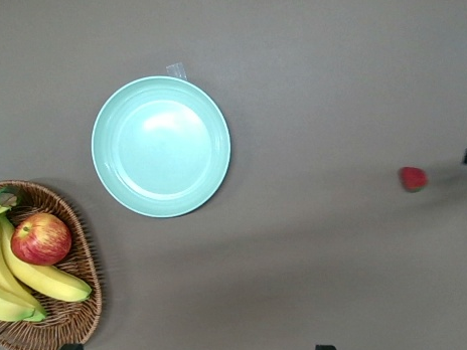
Centered and lined up on top of the plate at pixel (160,133), would the red apple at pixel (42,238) extend past both ends of it?
Answer:
no
When resizing the outline of the red apple to match the plate at pixel (160,133), would a scale factor below 1 be an error?
Answer:
yes
If this photo were printed on clear film and viewed from the front, would the red strawberry at pixel (414,178) be on the right or left of the red apple?
Answer:
right
If the frame were rotated by two half-turns, where would the red strawberry at pixel (414,178) sit relative to the red apple, right or left?
Answer:
right
